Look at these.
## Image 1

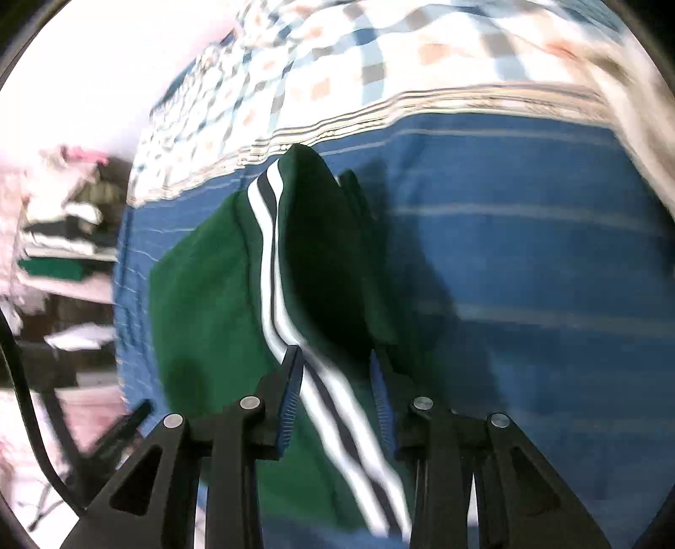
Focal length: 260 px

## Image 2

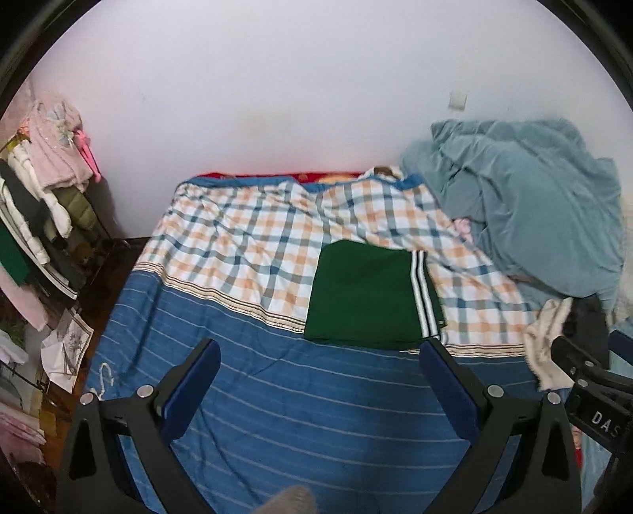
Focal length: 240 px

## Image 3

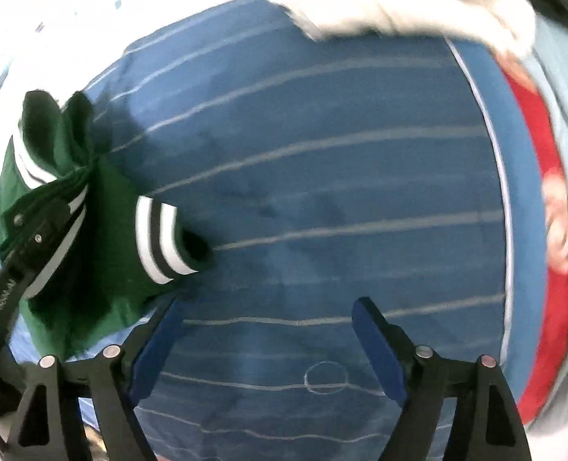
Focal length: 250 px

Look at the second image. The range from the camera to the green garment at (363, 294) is 61.3 cm.
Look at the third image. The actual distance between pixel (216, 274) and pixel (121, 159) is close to 17.6 cm.
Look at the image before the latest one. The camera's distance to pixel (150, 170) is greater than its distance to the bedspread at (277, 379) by 55.7 cm.
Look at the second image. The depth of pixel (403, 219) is 76.2 cm.
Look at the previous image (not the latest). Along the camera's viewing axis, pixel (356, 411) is 45.5 cm out.
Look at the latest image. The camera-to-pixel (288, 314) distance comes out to 18.4 cm.
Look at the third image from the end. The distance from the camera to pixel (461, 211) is 17.0 cm.
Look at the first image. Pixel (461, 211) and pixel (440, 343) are 9.8 cm apart.
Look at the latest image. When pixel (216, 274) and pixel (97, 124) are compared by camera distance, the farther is pixel (97, 124).
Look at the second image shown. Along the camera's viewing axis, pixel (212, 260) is 74.5 cm out.
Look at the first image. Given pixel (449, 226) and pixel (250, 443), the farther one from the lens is pixel (449, 226).
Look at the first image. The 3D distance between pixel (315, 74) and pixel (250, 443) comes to 42.7 cm.
